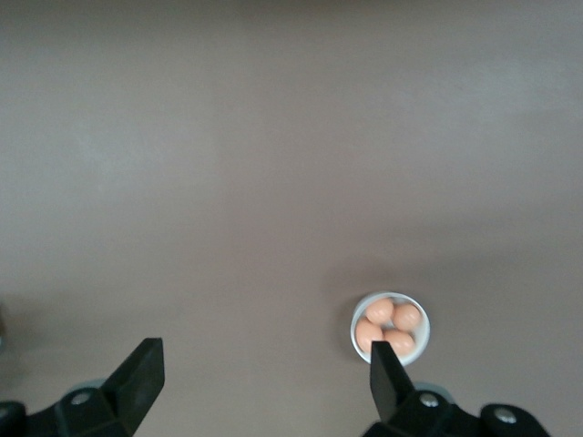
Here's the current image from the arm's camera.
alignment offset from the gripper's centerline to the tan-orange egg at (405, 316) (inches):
right by 7.2, then down by 5.1
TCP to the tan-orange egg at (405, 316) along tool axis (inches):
14.0
